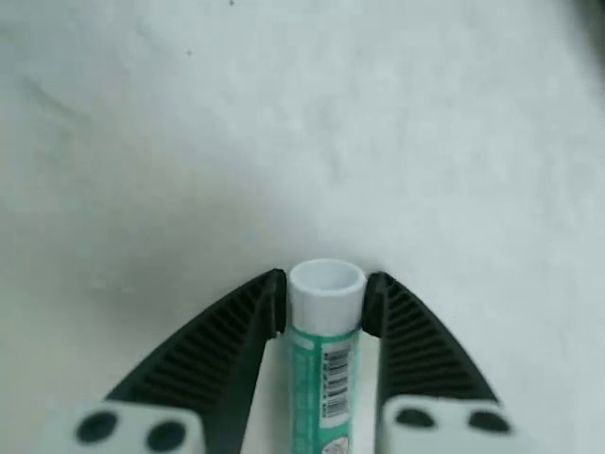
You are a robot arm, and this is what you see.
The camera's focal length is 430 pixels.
Roughly how far is the spot at (553, 432) from the green glue stick at (326, 379) in the actual scene? Use meters. No need to be exact.

0.09 m

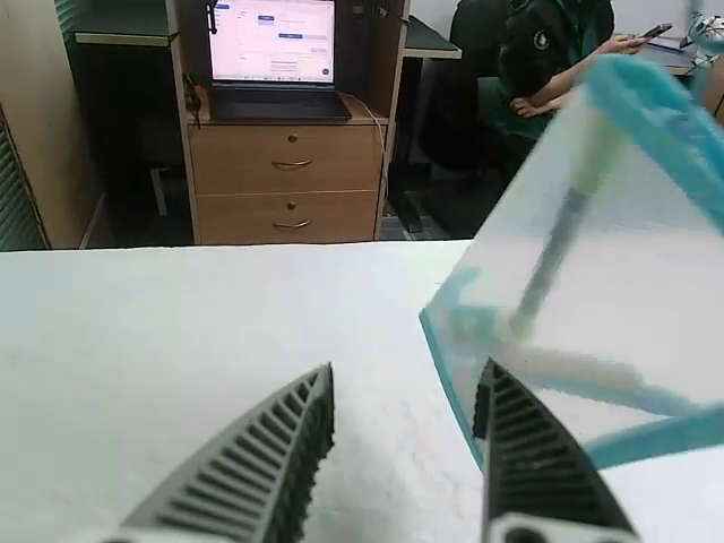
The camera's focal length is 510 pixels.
Roughly how far is the white tabletop at (171, 318) from the laptop at (273, 58) in the actual scene? Use meters. No need to be exact.

1.08 m

